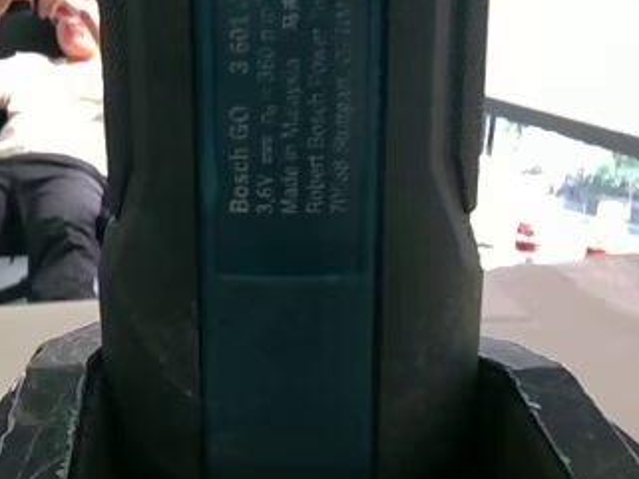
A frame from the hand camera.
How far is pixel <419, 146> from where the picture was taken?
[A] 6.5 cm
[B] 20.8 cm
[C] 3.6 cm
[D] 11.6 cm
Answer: [A] 6.5 cm
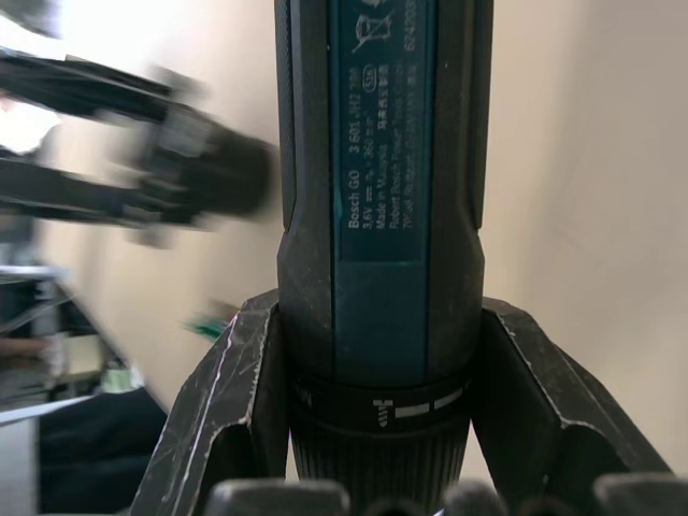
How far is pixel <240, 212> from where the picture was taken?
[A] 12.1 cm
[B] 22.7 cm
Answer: [B] 22.7 cm
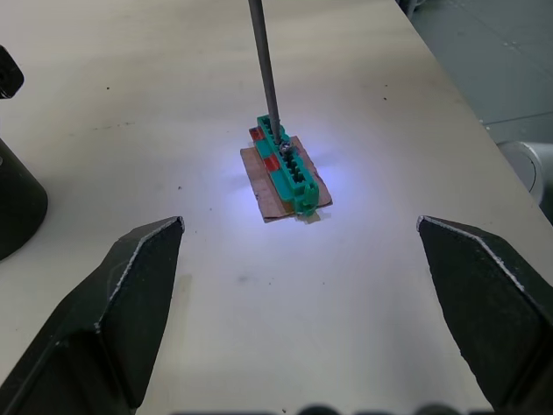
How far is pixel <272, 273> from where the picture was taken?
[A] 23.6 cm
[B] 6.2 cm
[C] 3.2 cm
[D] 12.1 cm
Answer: [D] 12.1 cm
